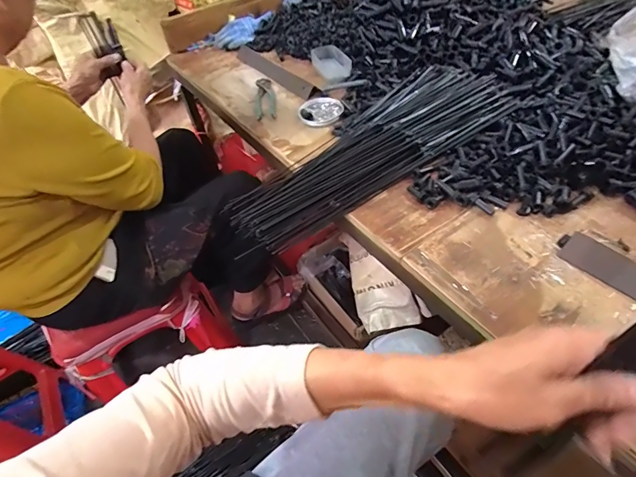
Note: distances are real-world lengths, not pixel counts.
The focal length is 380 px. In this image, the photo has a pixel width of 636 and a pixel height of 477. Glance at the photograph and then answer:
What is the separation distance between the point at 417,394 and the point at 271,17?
109.6 cm

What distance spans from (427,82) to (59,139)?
641 mm

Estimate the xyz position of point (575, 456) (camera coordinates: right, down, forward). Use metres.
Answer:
(0.547, 0.464, 0.836)

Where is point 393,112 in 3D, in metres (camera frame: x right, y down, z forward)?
(0.137, -0.232, 0.699)

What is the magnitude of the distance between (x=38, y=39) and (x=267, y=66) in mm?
1372

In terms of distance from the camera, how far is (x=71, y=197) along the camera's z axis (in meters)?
0.595

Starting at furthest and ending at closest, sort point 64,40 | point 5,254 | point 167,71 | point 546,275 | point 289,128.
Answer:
point 64,40 > point 167,71 > point 289,128 > point 5,254 > point 546,275

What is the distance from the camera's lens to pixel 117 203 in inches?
26.28

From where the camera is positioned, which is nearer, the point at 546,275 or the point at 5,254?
the point at 546,275

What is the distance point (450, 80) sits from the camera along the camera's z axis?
0.727 metres

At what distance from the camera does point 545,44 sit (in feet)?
2.584

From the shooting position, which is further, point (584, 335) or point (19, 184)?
point (19, 184)

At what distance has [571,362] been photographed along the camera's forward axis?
0.235 m

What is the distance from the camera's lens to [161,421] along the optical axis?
0.304m

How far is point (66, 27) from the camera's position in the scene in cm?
151.5

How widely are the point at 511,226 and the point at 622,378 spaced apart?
1.120 ft

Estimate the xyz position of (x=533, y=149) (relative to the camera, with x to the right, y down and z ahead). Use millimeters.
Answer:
(330, -136, 592)

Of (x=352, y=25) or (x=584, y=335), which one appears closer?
(x=584, y=335)

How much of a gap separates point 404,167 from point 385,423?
0.380 m

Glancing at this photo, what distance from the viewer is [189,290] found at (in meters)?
0.907

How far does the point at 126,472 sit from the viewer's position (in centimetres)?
26.2

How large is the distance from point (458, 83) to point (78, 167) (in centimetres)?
66.4

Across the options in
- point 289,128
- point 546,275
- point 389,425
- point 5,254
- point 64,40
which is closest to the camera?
point 389,425
